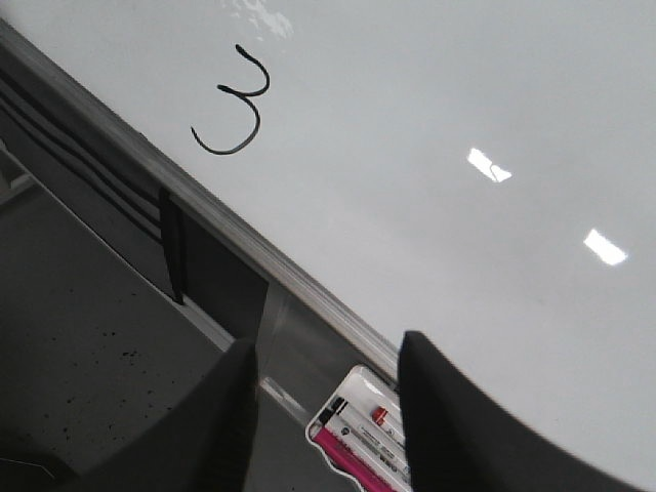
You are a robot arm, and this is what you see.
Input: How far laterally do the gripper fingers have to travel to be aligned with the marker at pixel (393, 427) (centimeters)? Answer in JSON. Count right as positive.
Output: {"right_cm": 5.9}
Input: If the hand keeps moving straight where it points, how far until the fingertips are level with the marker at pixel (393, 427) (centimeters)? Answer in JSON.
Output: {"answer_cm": 26.9}
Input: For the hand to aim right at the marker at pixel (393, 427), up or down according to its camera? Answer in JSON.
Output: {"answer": "down"}
